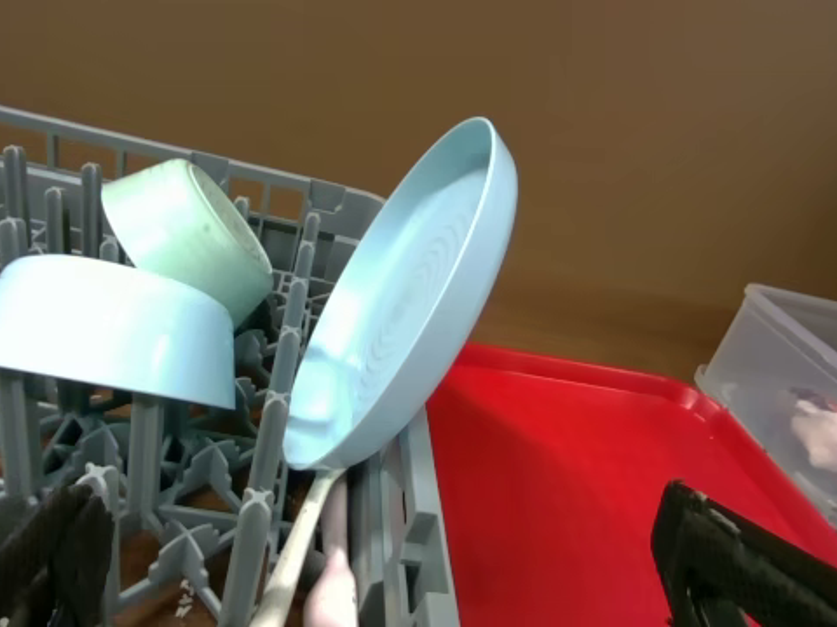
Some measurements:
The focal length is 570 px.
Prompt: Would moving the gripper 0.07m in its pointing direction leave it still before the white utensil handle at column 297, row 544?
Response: yes

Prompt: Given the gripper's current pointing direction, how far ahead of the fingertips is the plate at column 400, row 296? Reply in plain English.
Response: The plate at column 400, row 296 is 0.211m ahead.

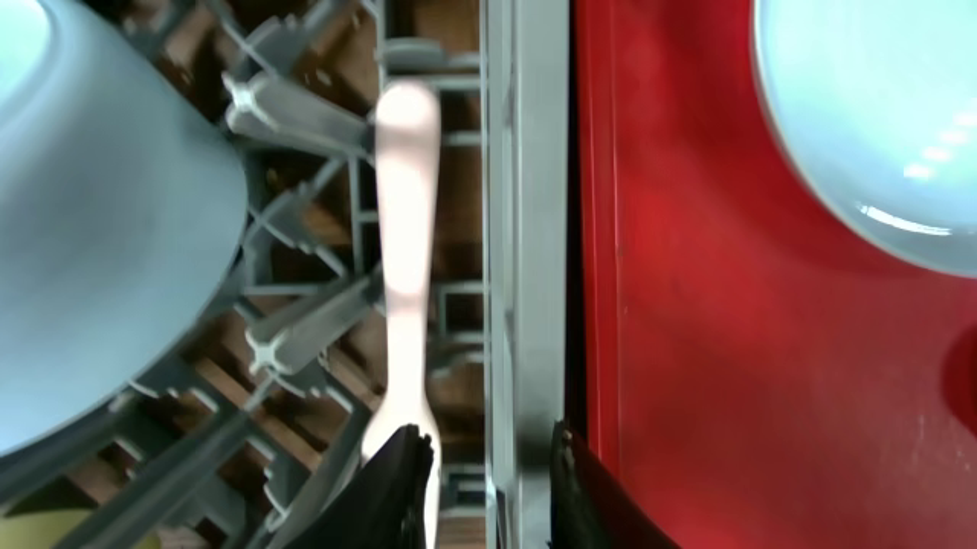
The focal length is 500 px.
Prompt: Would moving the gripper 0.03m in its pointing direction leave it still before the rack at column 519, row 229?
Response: no

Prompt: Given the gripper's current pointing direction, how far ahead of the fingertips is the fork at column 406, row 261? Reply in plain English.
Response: The fork at column 406, row 261 is 0.077m ahead.

